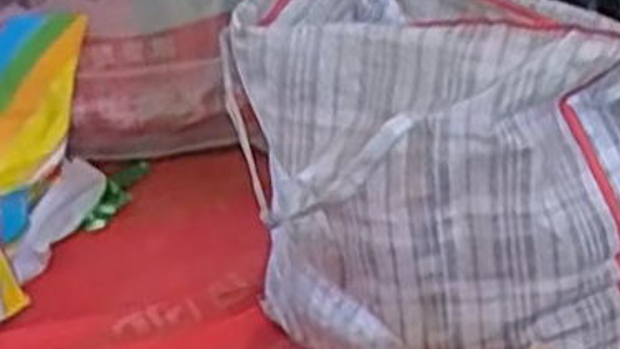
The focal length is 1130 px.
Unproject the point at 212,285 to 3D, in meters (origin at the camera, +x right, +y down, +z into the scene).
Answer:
(-0.123, 0.141, 1.457)

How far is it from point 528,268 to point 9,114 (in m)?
0.987

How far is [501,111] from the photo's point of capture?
2.918ft

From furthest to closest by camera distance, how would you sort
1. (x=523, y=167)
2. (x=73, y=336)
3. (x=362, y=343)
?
(x=73, y=336) → (x=362, y=343) → (x=523, y=167)

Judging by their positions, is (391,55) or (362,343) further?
(362,343)

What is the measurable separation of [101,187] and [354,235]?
2.428ft

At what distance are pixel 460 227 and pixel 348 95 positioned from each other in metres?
0.149

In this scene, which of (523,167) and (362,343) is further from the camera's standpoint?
(362,343)

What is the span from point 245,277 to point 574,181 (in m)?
0.617

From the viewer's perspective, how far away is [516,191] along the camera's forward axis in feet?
3.010

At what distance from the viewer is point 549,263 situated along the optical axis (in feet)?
3.094

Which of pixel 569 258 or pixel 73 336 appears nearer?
pixel 569 258

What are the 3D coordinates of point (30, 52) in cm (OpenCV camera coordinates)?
(-39.4, -17.3, 166.6)

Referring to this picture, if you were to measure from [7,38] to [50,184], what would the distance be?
0.283m

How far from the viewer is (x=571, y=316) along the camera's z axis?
97.8 centimetres

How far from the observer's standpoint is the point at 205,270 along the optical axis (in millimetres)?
1478

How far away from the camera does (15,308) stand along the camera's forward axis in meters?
1.436

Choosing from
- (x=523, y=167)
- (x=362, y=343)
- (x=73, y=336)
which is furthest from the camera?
(x=73, y=336)

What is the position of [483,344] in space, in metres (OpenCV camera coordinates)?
(0.152, 0.150, 0.980)

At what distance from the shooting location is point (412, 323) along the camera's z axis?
0.996 m

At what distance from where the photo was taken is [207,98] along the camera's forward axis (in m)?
1.697

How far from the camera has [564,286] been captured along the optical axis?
95.7cm

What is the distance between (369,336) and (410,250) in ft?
0.419
